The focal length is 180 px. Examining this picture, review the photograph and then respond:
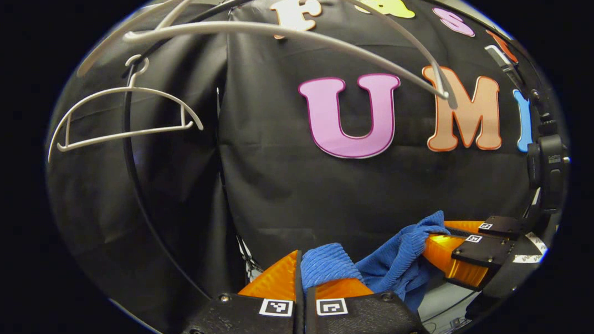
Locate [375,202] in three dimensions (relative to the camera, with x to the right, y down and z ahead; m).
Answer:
(0.244, 0.125, 0.500)

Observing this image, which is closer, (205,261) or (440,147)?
(440,147)

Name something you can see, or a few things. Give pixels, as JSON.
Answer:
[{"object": "dark curved rail", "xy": [129, 151]}]

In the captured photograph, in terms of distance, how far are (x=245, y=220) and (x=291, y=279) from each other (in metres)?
0.60

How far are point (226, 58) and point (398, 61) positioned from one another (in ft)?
2.20

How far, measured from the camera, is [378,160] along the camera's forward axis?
48.8 centimetres

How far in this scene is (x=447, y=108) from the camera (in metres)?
0.33

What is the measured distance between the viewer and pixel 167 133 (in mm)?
431

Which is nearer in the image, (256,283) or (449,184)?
(256,283)

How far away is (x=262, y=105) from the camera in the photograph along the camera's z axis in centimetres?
59.4

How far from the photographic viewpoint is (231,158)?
63.6cm

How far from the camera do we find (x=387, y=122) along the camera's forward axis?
46.1cm

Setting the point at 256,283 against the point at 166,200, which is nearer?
the point at 256,283

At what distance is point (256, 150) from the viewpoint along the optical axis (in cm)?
61.3

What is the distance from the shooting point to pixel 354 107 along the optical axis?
496mm

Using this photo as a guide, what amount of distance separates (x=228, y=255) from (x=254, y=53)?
93.0 centimetres

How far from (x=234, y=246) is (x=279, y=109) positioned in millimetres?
637

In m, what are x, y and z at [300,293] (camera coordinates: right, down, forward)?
(0.001, 0.079, 0.074)
